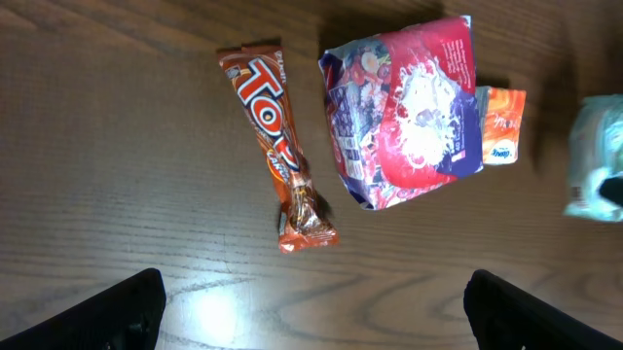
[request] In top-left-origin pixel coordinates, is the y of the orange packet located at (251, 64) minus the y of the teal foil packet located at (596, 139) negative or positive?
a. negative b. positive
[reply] a
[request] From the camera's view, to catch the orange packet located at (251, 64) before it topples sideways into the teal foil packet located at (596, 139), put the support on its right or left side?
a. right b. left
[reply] a
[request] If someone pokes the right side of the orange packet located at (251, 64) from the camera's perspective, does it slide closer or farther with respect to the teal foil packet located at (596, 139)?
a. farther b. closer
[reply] a
